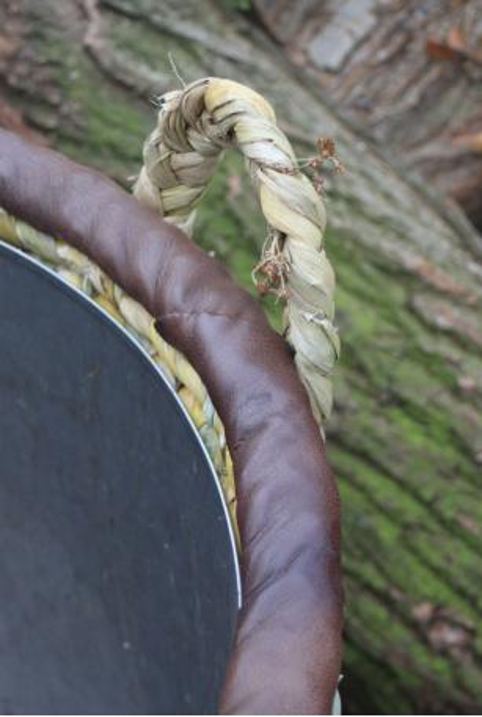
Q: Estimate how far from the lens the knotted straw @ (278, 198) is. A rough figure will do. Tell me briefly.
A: The depth of the knotted straw @ (278, 198) is 56 cm.
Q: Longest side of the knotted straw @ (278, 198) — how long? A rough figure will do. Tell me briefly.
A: Taking its longest dimension, the knotted straw @ (278, 198) measures about 13 cm.
